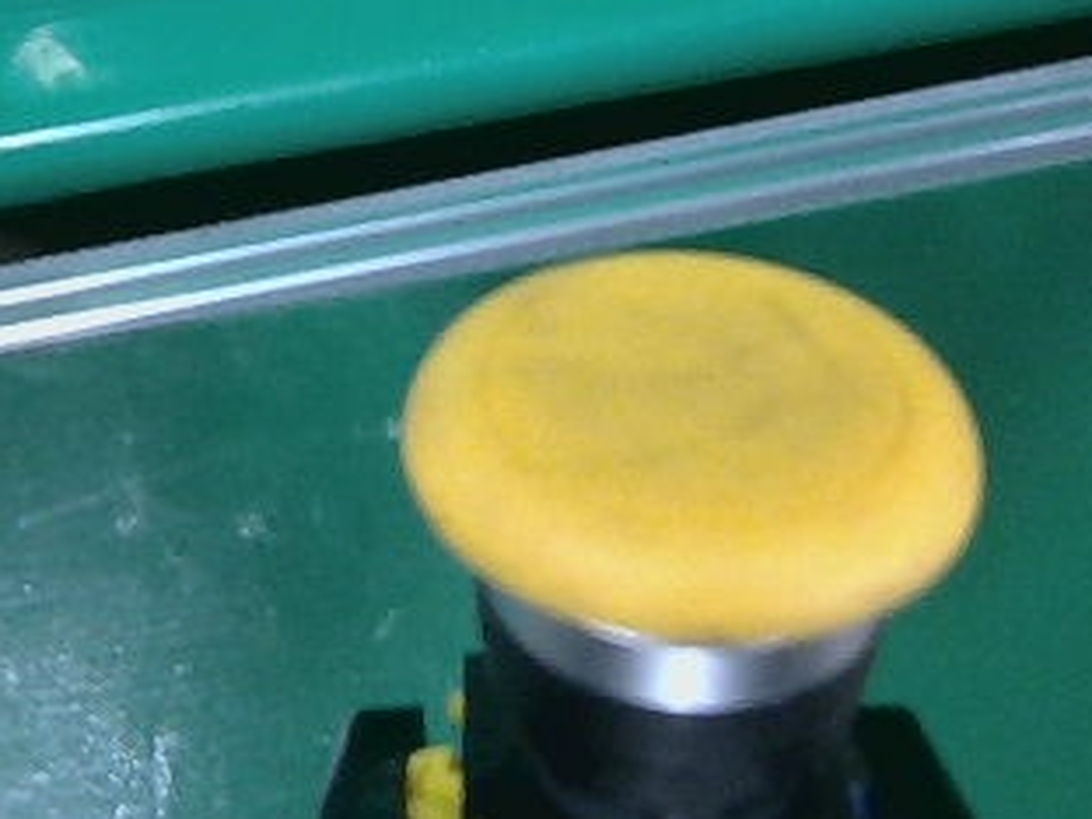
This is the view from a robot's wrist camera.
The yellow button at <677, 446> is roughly 4cm across.
